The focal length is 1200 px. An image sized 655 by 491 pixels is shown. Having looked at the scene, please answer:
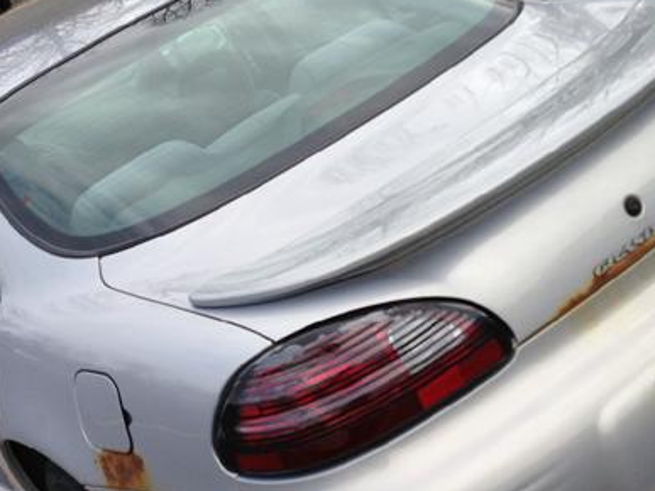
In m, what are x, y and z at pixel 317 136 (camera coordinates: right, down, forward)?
(-0.03, -0.26, 2.91)

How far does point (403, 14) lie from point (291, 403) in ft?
5.22

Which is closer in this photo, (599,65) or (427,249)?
(427,249)

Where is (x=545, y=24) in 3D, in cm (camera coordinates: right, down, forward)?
(57, -58, 325)

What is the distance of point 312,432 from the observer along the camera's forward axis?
2.21m

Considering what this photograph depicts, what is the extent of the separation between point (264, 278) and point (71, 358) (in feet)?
1.91

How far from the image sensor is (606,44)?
2923 mm

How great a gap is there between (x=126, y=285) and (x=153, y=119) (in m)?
0.71

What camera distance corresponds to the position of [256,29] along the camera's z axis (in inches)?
137

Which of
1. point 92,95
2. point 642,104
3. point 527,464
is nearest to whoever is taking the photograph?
point 527,464

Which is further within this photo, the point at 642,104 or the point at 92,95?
the point at 92,95

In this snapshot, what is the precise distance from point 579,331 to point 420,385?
1.11 feet

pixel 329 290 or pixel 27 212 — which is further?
pixel 27 212

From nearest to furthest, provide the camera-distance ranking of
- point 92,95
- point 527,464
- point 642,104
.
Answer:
point 527,464, point 642,104, point 92,95

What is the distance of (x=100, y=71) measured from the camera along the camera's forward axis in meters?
3.43

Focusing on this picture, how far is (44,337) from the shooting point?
2.76 m

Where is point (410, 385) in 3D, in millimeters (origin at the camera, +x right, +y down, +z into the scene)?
(152, 257, 2220)

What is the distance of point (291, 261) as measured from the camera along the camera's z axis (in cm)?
236

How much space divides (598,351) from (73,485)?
1307 mm

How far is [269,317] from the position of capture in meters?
2.28

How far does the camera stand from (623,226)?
7.90 feet

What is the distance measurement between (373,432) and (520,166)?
594mm

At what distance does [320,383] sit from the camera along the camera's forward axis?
221cm
